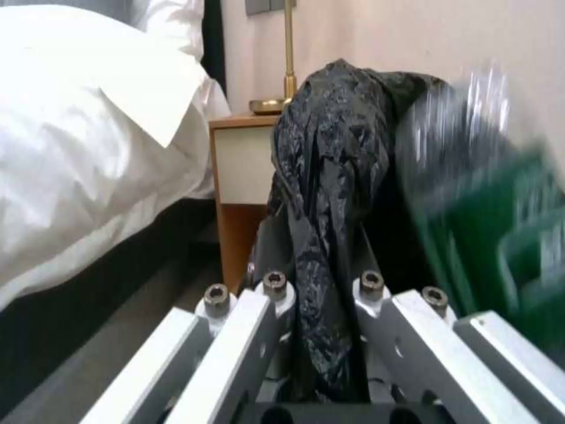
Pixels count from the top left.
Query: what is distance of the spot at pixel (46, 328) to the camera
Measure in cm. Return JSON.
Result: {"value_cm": 41.3}
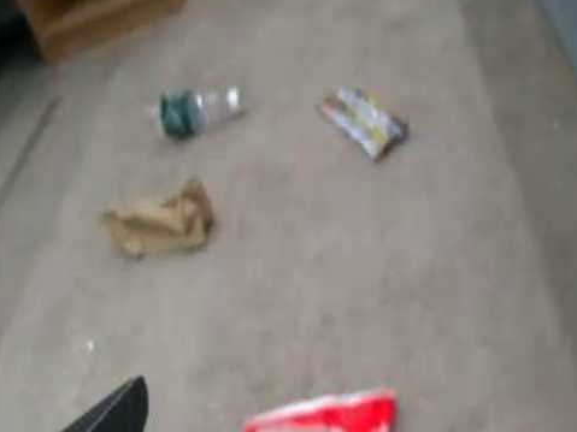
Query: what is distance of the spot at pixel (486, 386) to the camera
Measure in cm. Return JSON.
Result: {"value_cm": 56.6}
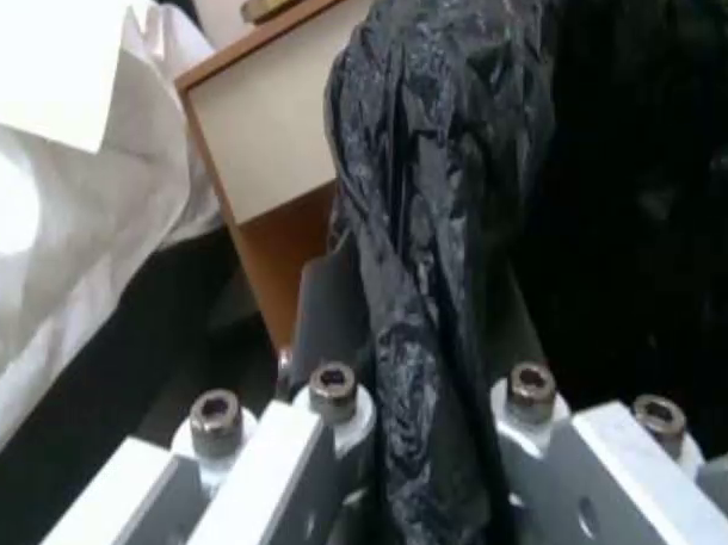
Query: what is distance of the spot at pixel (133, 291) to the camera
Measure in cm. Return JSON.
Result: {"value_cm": 68.2}
